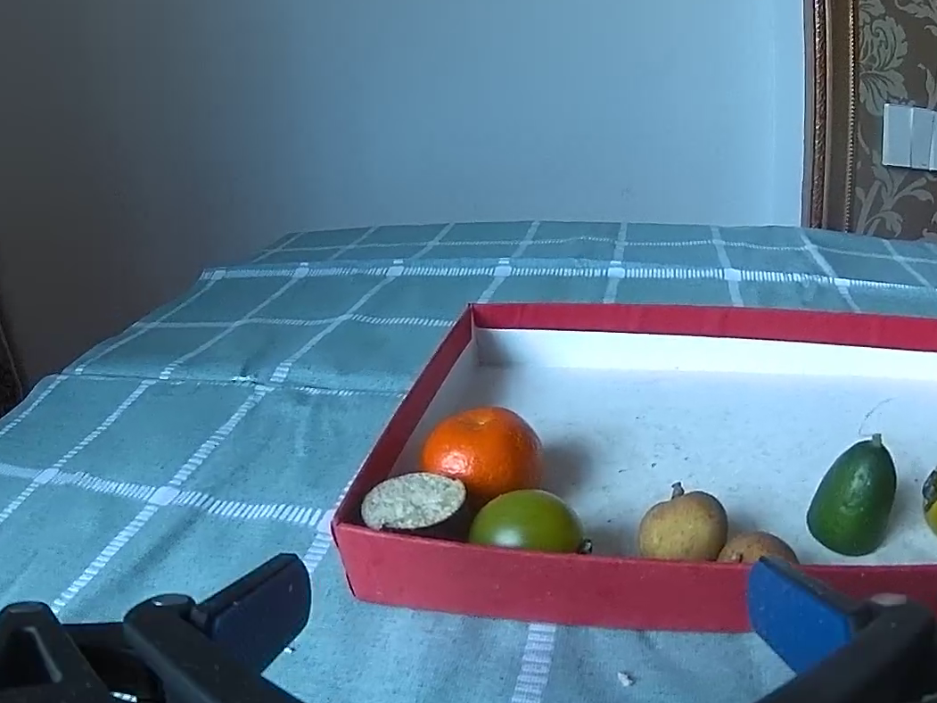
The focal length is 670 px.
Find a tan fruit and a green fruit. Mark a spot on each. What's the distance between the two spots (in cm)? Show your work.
Tan fruit: at (685, 527), depth: about 19.7 cm
Green fruit: at (849, 516), depth: about 20.7 cm
Gap in the image plane: about 6.2 cm
Depth gap = 20.7 - 19.7 = 1.0 cm
Distance = sqrt(gap in the image plane^2 + depth gap^2) = sqrt(6.2^2 + 1.0^2) = 6.3 cm
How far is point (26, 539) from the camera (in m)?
0.232
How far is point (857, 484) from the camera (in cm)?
20.6
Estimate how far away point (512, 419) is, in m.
0.243
